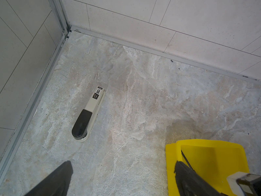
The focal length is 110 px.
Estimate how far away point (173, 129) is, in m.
0.339
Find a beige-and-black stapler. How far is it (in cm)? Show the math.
Pixel: (89, 110)
Endpoints: (77, 140), (98, 86)
Size in the image = √((98 − 77)² + (140 − 86)²) = 58 px
Real size ≈ 13.9 cm
Depth = focal length × real size ÷ size in the image = 110 × 13.9 ÷ 58 = 26.4 cm
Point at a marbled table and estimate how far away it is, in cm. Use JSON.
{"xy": [141, 102], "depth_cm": 35.0}
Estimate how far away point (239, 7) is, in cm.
28.3
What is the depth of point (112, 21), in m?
0.378
